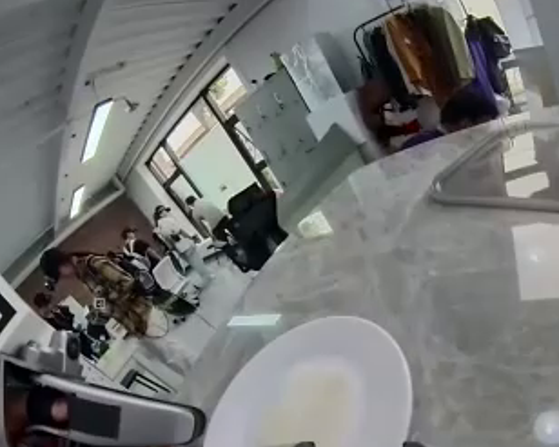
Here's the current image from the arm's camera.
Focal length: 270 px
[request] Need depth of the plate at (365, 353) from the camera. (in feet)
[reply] Roughly 0.5 ft
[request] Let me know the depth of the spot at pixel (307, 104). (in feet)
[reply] Roughly 9.9 ft
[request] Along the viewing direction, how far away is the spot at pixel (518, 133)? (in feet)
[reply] Roughly 1.1 ft
